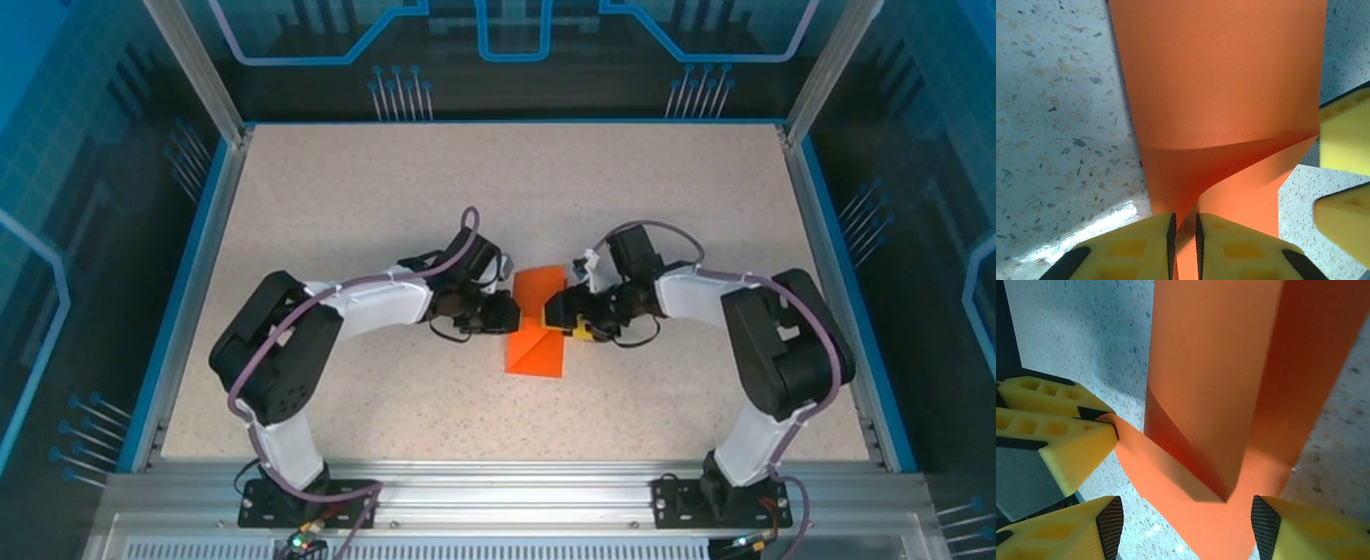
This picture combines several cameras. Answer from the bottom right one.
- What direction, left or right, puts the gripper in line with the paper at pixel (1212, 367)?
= right
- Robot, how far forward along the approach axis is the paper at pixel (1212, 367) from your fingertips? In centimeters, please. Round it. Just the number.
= 3
